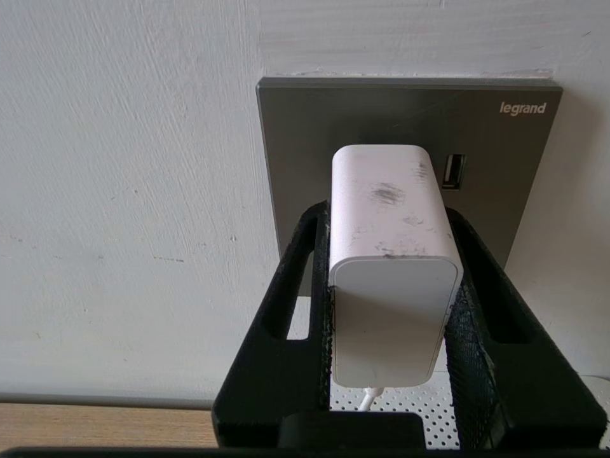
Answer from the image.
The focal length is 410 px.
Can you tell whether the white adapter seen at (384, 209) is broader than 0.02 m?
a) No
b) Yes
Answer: b) Yes
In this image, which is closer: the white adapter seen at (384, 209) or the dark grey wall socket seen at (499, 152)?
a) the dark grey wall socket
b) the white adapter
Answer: b) the white adapter
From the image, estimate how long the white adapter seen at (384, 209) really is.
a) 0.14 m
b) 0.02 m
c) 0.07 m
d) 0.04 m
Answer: c) 0.07 m
